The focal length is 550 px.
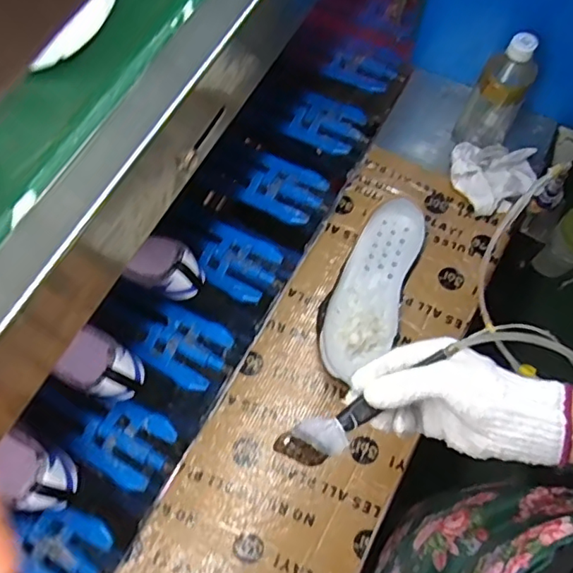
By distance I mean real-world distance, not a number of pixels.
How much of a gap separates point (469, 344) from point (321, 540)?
30.1cm

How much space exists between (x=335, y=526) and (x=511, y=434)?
0.944 ft

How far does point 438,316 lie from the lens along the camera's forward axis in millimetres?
713

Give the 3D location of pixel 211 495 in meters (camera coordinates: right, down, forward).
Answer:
(-0.085, 0.236, 0.628)

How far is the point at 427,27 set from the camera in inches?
36.26

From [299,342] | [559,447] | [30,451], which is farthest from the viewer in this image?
[299,342]

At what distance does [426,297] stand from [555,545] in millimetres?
367

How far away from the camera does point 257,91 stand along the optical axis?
85.5cm

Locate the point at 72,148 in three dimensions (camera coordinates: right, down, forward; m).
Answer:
(-0.142, -0.092, 0.368)

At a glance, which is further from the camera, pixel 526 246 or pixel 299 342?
pixel 526 246

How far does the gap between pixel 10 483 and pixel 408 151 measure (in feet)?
2.123

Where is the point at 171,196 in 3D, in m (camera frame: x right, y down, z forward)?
(-0.089, -0.070, 0.429)

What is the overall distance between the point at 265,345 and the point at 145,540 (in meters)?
0.257

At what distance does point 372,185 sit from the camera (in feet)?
2.570

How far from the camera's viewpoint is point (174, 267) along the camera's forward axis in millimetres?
673

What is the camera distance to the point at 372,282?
712 mm

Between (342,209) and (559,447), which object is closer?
(559,447)

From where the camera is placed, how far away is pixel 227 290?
772 millimetres

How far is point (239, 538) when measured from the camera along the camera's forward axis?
0.610m

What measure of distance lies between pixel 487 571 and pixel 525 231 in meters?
0.527

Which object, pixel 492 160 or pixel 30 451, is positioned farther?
pixel 492 160

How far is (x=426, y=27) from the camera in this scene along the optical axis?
923 mm

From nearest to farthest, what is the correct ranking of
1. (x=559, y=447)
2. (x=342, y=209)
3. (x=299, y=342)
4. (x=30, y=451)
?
1. (x=559, y=447)
2. (x=30, y=451)
3. (x=299, y=342)
4. (x=342, y=209)
